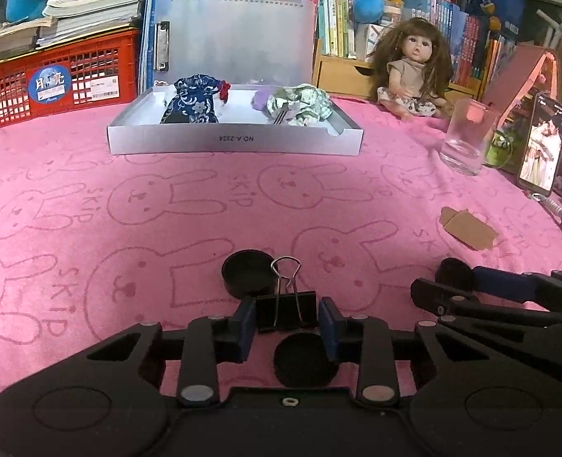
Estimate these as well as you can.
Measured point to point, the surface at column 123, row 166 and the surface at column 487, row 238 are 38.1 cm apart.
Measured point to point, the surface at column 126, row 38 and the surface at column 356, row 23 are 51.1 cm apart.
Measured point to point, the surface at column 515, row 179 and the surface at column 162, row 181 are 50.5 cm apart.
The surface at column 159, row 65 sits 48.1 cm from the camera.
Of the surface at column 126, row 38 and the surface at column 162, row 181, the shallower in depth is the surface at column 162, row 181.
